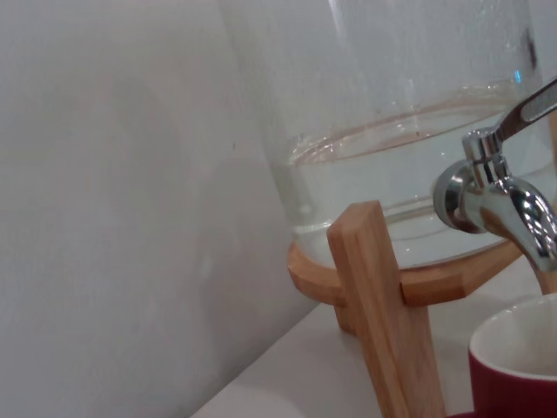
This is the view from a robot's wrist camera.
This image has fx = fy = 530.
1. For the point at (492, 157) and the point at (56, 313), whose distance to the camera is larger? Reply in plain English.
I think the point at (56, 313).
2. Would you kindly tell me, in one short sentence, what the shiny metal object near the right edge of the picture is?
It is a metal tap.
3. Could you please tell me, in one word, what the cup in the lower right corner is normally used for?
Drinking
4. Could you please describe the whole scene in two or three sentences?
A clear container partly filled with a clear liquid rests in a wooden stand on a pale surface, beside a plain light-coloured wall. A shiny metal tap is fitted to the front of the container. A cup that is dark red outside and white inside sits in the lower right corner, below the tap.
